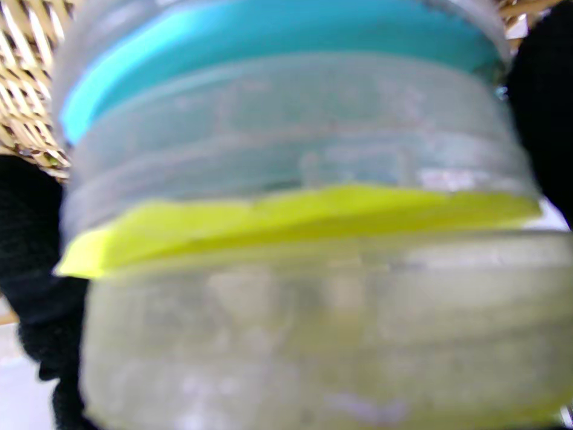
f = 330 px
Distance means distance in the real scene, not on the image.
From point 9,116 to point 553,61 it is 17 centimeters.
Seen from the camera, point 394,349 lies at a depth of 5 centimeters.
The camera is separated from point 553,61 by 6 centimeters.
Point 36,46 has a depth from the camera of 10 centimeters.
